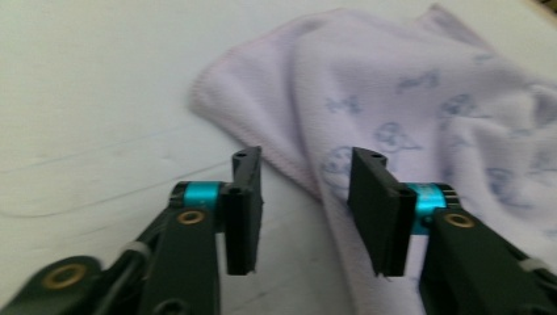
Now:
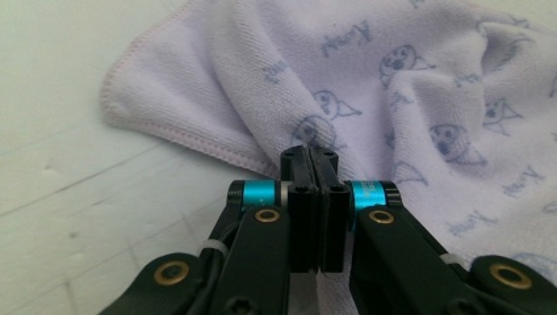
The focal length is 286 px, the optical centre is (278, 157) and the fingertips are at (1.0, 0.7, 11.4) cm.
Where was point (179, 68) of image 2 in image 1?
[261, 80]
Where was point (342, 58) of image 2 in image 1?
[408, 97]
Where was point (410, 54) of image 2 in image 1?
[467, 102]
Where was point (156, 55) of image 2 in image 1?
[245, 65]
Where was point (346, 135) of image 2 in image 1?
[407, 167]
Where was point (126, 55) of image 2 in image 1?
[222, 59]
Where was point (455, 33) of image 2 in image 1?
[507, 90]
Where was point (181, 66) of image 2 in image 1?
[264, 79]
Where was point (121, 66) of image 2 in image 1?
[216, 66]
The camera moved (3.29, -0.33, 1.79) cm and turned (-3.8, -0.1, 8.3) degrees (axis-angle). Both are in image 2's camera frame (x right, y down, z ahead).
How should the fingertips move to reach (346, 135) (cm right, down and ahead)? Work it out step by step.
Match in image 1: (407, 167)
Lens distortion: small
Without the rotation = (407, 167) rotated by (3.8, 0.1, -8.3) degrees = (407, 129)
Shift in x = 407 − 346 = 61 px
Pixels from centre = 407 − 278 = 129 px
Depth = (focal length × move right − pixels from centre × move ahead) ÷ shift = (286 × 3.29 − 129 × 1.79) ÷ 61 = (940.94 − 230.91) ÷ 61 = 710.03 ÷ 61 = 11.6 cm
Right of the camera = (x − centre x) × depth ÷ focal length = (346 − 278) × 11.6 ÷ 286 = 2.8 cm
Down from the camera = (y − centre y) × depth ÷ focal length = (135 − 157) × 11.6 ÷ 286 = -0.9 cm
Offset = (right, down, depth) − fingertips = (2.8, -0.9, 11.6) − (1.0, 0.7, 11.4) = (1.8, -1.6, 0.2) cm
Between the fingers? maybe
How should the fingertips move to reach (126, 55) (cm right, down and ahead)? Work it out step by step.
Match in image 1: (222, 59)
Lens distortion: small
Without the rotation = (222, 59) rotated by (3.8, 0.1, -8.3) degrees = (206, 47)
Shift in x = 206 − 126 = 80 px
Pixels from centre = 206 − 278 = -72 px
Depth = (focal length × move right − pixels from centre × move ahead) ÷ shift = (286 × 3.29 − (-72) × 1.79) ÷ 80 = (940.94 − (-128.88)) ÷ 80 = 1069.82 ÷ 80 = 13.4 cm
Right of the camera = (x − centre x) × depth ÷ focal length = (126 − 278) × 13.4 ÷ 286 = -7.1 cm
Down from the camera = (y − centre y) × depth ÷ focal length = (55 − 157) × 13.4 ÷ 286 = -4.8 cm
Offset = (right, down, depth) − fingertips = (-7.1, -4.8, 13.4) − (1.0, 0.7, 11.4) = (-8.1, -5.5, 2.0) cm
Between the fingers? no
